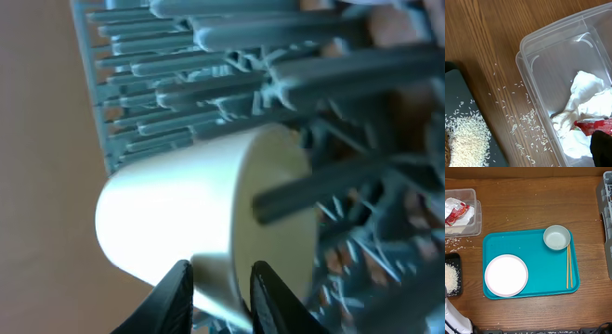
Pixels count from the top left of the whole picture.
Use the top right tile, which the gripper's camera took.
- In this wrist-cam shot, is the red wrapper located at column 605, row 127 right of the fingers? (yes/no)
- yes
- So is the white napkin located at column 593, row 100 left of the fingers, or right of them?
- right
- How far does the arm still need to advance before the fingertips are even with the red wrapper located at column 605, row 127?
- 6.1 inches
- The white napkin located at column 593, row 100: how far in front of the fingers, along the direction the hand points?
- 7.1 inches
